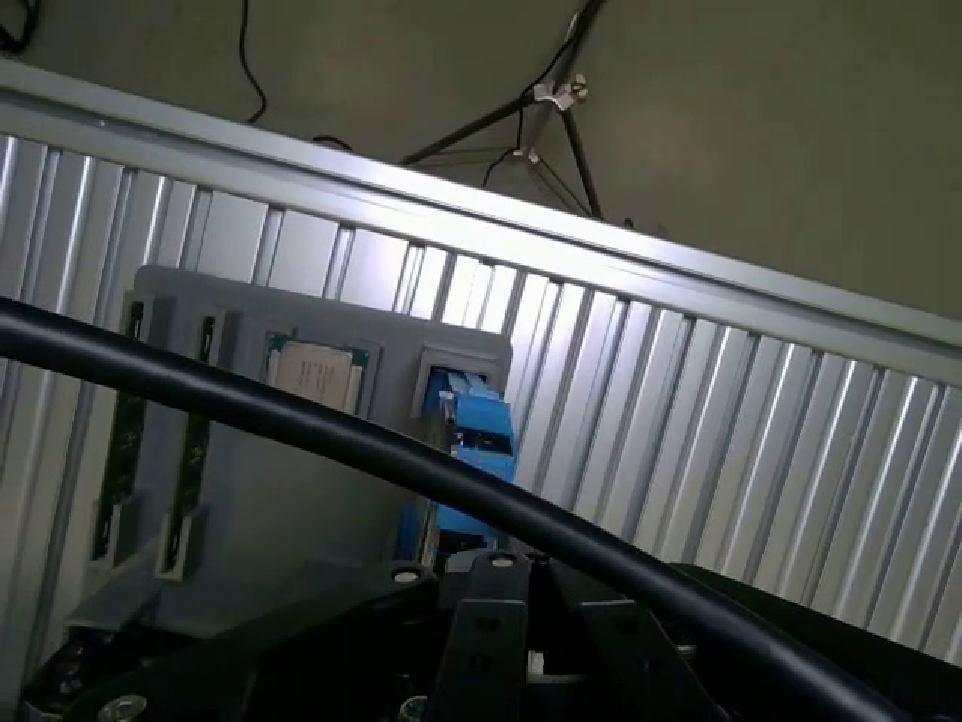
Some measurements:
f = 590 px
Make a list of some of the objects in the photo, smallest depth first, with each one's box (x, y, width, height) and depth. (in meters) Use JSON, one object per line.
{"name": "green memory module", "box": [93, 301, 53, 257], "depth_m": 0.301}
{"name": "green memory module", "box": [164, 317, 51, 252], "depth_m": 0.307}
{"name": "black metal tripod", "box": [401, 0, 203, 220], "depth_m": 0.760}

